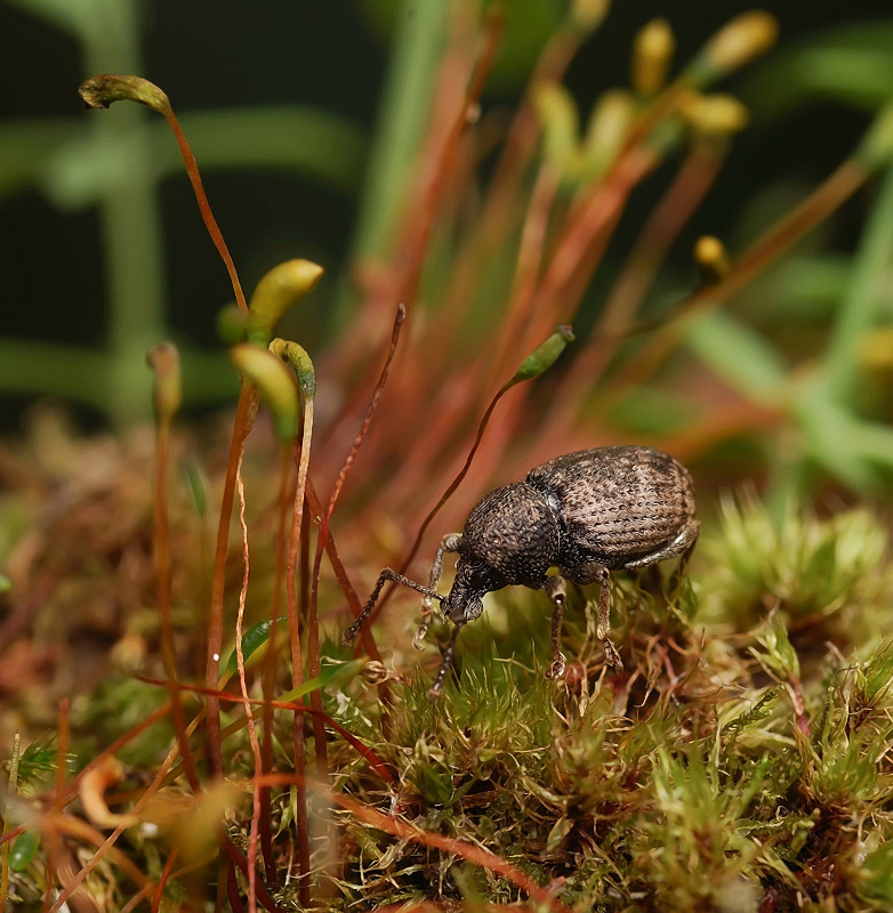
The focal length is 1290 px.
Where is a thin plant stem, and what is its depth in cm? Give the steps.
Pixel: (296, 643)
Edge pixels: (303, 400), (303, 903)
Size in pixels = 903 - 400 = 503 px
Real size ≈ 1.0 cm
Depth = focal length × real size / size in pixels = 1290 × 1.0 / 503 = 2.6 cm
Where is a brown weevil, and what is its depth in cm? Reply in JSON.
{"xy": [560, 535], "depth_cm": 2.8}
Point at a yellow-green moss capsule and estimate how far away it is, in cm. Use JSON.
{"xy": [270, 386], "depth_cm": 2.3}
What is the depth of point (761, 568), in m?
0.03
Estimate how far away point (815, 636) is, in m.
0.03
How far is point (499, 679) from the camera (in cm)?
2.7
